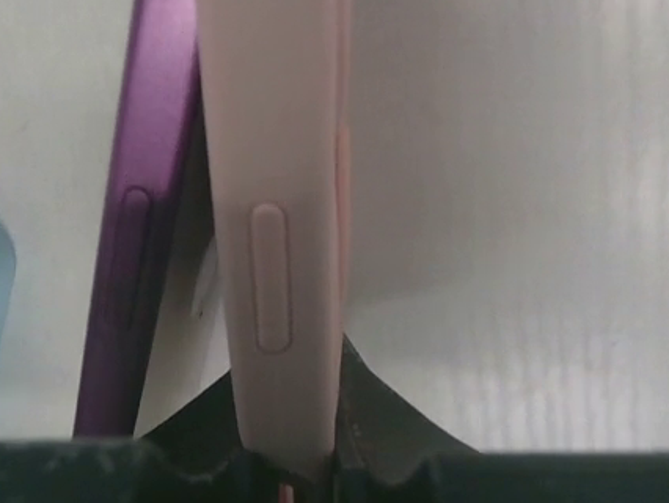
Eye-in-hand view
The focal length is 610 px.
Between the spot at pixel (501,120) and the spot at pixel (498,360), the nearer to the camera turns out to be the spot at pixel (501,120).
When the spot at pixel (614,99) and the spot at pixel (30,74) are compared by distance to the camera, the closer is the spot at pixel (614,99).
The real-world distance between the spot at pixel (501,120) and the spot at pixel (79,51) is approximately 93 mm.
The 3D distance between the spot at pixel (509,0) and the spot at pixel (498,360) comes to 78 mm.
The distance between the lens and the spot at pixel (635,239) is 124 mm.
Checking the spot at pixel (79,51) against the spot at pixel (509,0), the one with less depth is the spot at pixel (509,0).
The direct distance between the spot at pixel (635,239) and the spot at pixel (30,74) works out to 138 mm.
